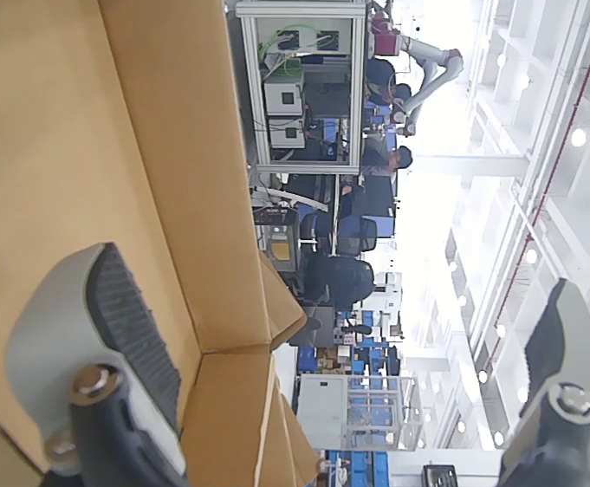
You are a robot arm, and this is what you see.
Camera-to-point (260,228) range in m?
3.22

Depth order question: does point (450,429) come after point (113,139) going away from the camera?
yes

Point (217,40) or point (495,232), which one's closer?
point (217,40)

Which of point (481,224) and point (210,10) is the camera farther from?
point (481,224)

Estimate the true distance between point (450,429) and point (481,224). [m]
2.69

